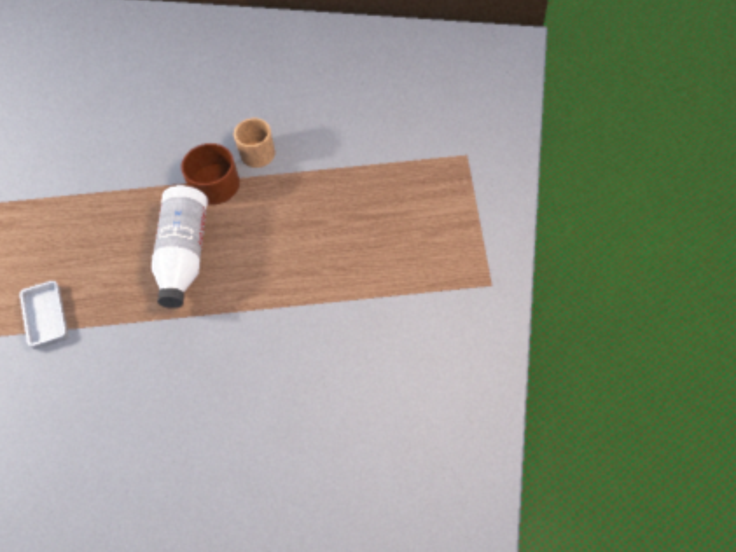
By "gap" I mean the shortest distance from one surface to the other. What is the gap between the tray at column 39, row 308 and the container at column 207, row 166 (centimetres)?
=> approximately 20.1 cm
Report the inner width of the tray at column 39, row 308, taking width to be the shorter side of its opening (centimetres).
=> approximately 4.0 cm
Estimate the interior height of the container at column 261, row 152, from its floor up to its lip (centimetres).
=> approximately 4.1 cm
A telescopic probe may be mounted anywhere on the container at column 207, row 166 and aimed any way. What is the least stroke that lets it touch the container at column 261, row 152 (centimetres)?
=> approximately 1.5 cm
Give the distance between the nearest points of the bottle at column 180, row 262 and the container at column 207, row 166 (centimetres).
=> approximately 0.9 cm
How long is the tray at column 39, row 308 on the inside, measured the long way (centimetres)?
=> approximately 7.6 cm
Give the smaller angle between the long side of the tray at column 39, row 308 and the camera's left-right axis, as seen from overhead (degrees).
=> approximately 71 deg
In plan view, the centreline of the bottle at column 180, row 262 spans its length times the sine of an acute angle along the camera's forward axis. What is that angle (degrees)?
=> approximately 90 deg
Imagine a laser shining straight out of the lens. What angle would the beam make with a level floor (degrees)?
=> approximately 60 deg
